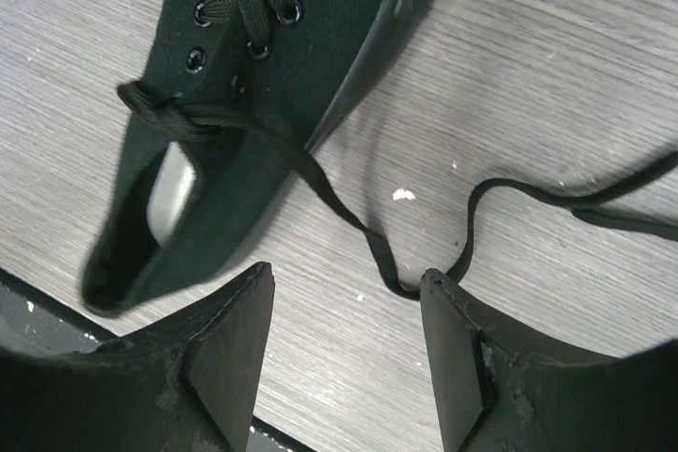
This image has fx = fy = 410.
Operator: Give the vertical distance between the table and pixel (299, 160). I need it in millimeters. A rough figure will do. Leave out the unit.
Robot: 33
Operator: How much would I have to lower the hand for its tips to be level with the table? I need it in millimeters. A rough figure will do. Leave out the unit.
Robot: 57
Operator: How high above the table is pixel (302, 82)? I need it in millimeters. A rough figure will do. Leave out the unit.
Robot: 35
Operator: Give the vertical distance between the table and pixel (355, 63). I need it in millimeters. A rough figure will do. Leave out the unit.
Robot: 30
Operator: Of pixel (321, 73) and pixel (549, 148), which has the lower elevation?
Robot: pixel (549, 148)
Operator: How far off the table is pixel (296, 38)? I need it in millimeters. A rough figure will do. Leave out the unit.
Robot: 37
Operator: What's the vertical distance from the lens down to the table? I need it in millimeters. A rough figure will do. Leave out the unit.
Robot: 184
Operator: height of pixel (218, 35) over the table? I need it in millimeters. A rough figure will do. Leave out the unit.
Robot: 44
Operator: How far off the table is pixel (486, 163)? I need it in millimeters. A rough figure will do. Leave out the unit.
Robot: 0
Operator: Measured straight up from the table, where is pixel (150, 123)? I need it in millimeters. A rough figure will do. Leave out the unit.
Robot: 53
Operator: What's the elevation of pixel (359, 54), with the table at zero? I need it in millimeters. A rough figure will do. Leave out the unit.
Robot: 30
